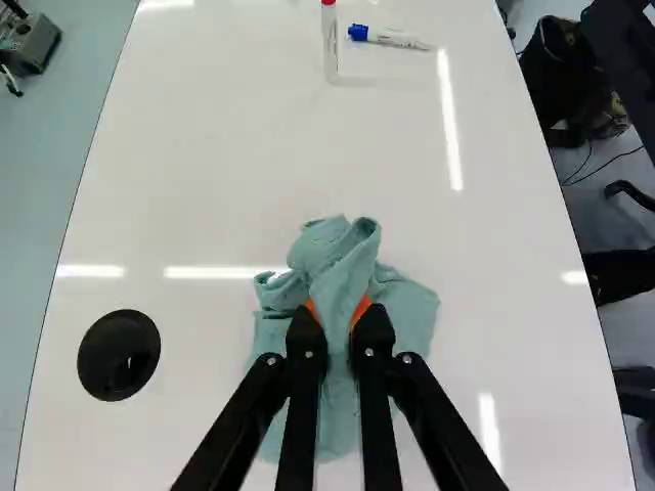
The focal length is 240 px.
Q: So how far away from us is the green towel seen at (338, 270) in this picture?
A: 13.1 cm
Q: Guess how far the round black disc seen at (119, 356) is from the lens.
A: 24.6 cm
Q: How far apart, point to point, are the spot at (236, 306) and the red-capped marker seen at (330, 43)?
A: 32.6 cm
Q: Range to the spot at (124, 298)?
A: 26.4 cm
